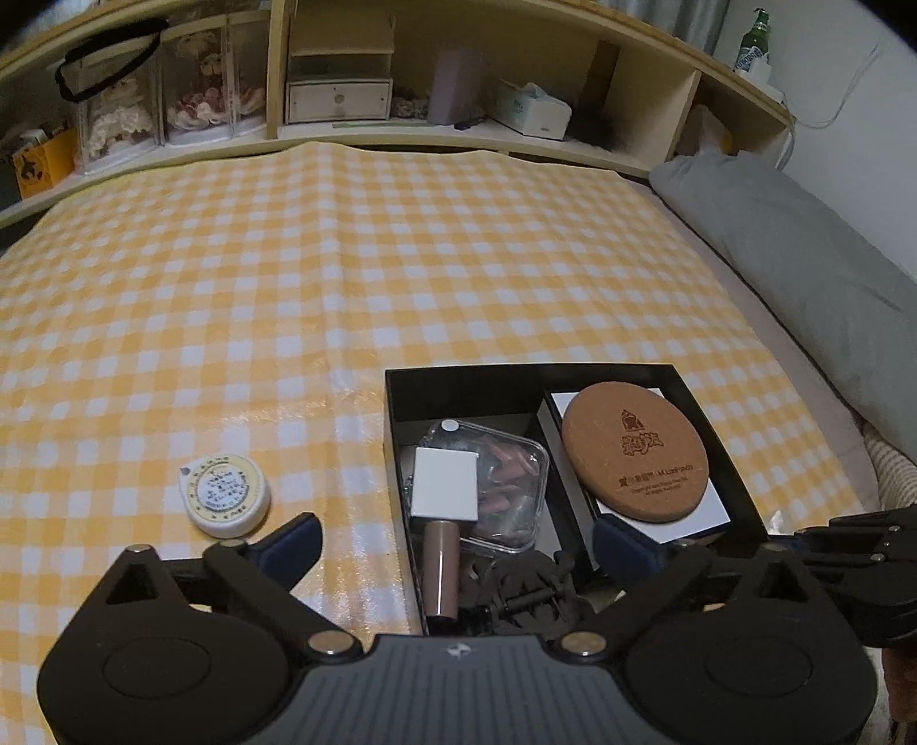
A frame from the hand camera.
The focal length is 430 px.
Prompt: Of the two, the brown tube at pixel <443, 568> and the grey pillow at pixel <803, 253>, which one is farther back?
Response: The grey pillow

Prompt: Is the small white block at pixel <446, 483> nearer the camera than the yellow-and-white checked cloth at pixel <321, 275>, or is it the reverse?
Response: The small white block

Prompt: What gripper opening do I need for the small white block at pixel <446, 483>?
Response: 1.2 in

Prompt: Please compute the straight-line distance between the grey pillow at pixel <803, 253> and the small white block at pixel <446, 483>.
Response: 25.5 in

